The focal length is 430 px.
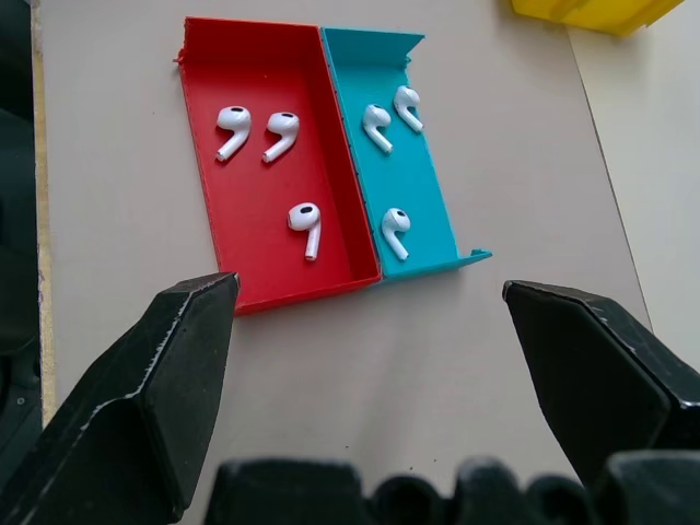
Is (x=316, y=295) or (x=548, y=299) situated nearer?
(x=548, y=299)

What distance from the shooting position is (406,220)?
253 mm

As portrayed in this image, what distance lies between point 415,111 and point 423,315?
0.14 m

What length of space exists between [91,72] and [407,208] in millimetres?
186

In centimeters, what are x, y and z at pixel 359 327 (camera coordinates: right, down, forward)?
(0.8, 3.7, 23.6)

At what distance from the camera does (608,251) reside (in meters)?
0.34

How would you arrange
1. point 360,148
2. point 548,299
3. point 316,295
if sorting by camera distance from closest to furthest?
point 548,299
point 316,295
point 360,148

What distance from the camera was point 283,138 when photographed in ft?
0.79

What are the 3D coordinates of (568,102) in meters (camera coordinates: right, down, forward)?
(0.192, -0.136, 0.368)

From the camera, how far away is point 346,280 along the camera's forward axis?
0.24m

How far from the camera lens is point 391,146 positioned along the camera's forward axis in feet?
0.88

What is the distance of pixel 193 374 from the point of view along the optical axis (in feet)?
0.24

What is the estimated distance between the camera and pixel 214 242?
0.718 feet

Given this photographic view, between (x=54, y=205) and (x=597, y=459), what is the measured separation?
0.22 meters

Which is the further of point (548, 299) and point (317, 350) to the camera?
point (317, 350)

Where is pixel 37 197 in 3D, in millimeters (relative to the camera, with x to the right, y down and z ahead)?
(-141, -29, 197)

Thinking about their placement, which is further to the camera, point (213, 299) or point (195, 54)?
point (195, 54)

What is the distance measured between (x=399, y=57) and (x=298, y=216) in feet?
0.45

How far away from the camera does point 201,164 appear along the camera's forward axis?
22.4cm

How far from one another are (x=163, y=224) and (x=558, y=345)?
0.19m

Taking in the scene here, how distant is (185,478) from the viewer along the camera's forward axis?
6.8cm

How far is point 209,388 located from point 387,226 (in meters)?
0.18

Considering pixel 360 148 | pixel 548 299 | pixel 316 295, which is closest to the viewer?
pixel 548 299
